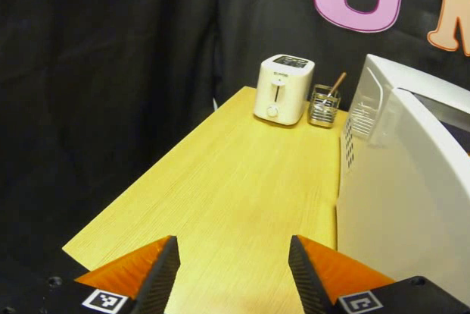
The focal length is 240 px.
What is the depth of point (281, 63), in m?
0.60
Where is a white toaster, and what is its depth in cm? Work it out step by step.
Position in the image: (283, 89)
Opposite edges: (256, 83), (307, 95)
Apparent span = √((307 - 256)² + (95 - 83)²) = 52 px
True span ≈ 13.5 cm
Distance from the camera = focal length × true span / apparent span = 240 × 13.5 / 52 = 62.3 cm
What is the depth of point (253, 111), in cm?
68.0
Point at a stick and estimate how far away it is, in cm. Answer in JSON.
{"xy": [337, 84], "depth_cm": 68.9}
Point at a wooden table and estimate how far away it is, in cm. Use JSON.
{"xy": [244, 199], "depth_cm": 38.5}
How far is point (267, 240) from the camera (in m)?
0.32
